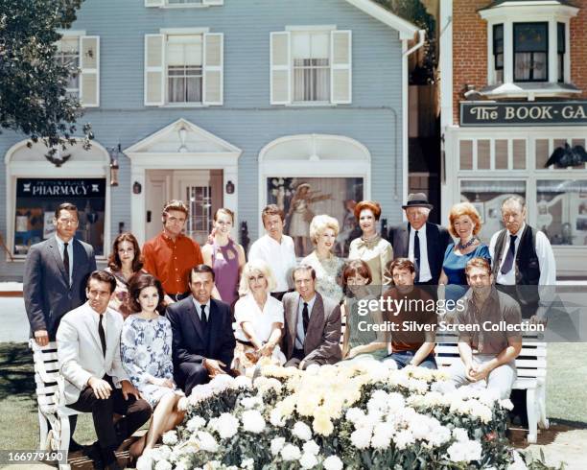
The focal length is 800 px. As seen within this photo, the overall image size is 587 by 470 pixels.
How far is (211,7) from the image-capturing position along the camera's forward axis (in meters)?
19.7

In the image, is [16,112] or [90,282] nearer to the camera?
[90,282]

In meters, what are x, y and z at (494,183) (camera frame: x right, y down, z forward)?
(5.06, -1.29, 20.08)

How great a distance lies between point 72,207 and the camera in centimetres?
633

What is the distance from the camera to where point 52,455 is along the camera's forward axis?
574 centimetres

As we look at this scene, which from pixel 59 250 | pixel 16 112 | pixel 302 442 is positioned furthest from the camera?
pixel 16 112

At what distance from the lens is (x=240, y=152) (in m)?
19.6

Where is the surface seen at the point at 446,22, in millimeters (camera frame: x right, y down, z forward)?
(3886, -5397, 20266)

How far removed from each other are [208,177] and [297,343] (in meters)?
14.8

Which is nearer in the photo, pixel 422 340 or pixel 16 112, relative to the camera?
pixel 422 340

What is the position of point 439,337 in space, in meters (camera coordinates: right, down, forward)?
(1.17, 0.81, 6.36)

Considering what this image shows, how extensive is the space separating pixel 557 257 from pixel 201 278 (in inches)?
626

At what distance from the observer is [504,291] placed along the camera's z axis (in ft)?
21.4

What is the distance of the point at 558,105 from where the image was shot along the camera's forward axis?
64.5 ft

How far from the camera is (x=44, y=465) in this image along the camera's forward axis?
219 inches

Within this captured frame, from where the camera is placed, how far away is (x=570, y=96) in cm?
1967

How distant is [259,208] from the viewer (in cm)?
1956

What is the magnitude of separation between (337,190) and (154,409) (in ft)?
47.6

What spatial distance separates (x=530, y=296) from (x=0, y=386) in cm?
541

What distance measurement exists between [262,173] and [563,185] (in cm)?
756

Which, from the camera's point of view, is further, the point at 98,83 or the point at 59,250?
the point at 98,83

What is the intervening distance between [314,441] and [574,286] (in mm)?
15911

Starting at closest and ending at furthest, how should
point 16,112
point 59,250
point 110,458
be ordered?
point 110,458 < point 59,250 < point 16,112
